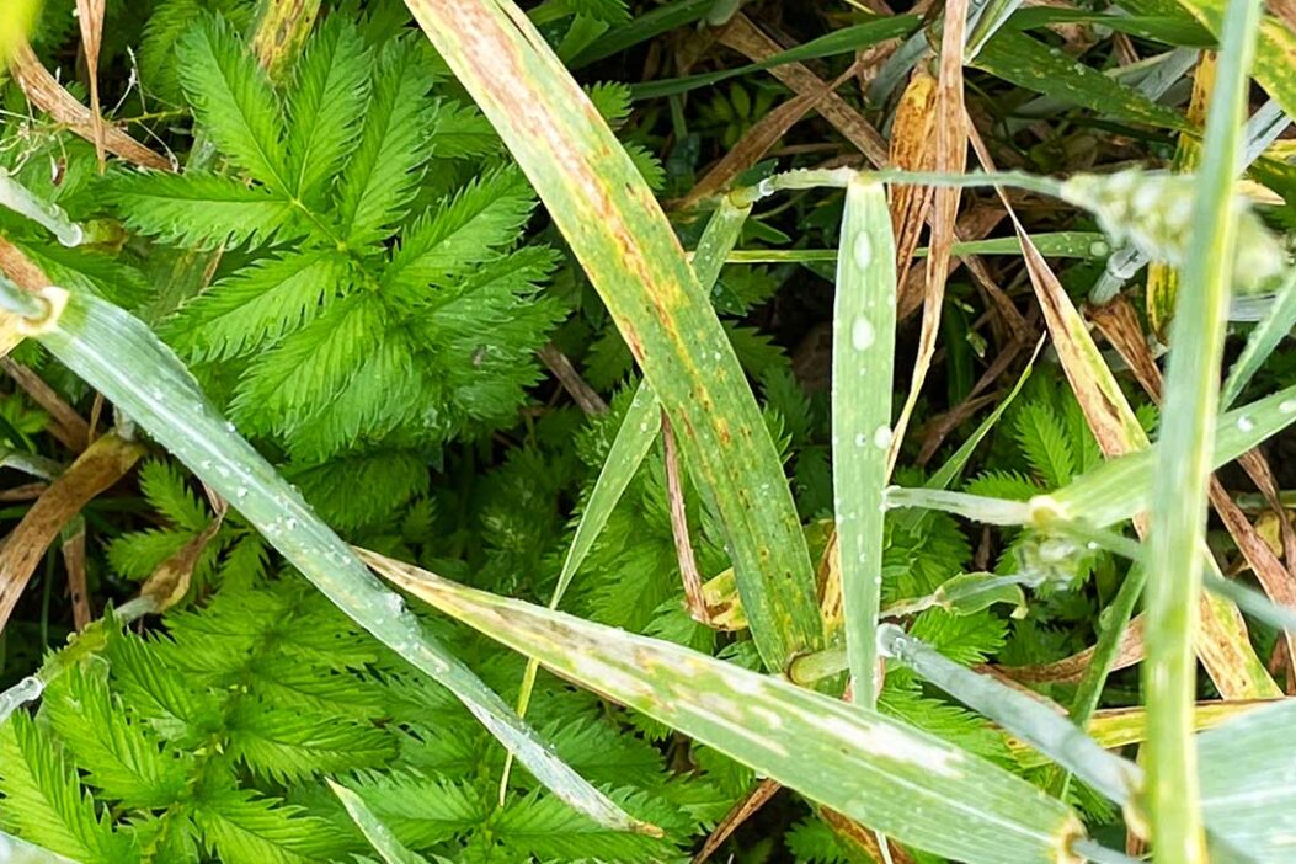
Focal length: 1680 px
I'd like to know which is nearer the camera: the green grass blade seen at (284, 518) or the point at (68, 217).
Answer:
green grass blade seen at (284, 518)
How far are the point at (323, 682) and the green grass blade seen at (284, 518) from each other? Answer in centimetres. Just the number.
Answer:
6.8
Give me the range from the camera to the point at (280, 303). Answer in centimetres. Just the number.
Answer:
26.9
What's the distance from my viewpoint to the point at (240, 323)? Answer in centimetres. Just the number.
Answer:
26.6
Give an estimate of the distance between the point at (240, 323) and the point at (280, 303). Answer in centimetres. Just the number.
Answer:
0.7
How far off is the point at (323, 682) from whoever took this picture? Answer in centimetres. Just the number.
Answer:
29.8
